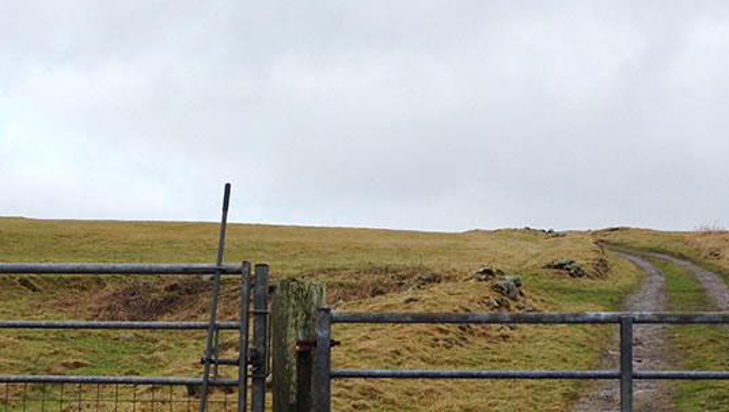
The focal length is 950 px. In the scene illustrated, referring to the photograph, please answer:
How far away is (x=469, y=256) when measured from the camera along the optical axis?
167ft

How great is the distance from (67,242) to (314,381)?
5205 centimetres

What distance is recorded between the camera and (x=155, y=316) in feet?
100

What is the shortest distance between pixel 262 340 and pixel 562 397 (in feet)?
27.9

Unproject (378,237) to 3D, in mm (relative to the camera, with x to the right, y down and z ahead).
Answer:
(1192, 2619, 78882)

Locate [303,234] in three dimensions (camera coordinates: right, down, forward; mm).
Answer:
(-4725, 2300, 75922)

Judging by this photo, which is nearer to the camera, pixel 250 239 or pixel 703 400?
pixel 703 400

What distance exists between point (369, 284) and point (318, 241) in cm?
3212

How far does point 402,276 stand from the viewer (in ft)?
106

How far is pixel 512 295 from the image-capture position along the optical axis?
84.4 feet

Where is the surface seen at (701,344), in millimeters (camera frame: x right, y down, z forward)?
(6789, 2792, 18526)

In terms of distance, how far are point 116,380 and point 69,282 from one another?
3082 cm

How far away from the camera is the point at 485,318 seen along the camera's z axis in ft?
20.3

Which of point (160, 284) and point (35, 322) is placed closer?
point (35, 322)

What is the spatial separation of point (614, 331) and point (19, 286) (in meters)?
21.6

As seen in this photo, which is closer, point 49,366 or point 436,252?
point 49,366

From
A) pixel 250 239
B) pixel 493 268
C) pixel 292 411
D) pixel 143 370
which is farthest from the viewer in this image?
pixel 250 239

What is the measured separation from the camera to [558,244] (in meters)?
55.8

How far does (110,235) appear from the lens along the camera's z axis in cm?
6145

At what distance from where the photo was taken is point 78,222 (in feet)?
257

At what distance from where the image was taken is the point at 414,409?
13353 millimetres

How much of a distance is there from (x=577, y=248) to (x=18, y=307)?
84.7ft

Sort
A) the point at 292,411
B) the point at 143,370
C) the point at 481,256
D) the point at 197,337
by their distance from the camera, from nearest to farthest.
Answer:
1. the point at 292,411
2. the point at 143,370
3. the point at 197,337
4. the point at 481,256
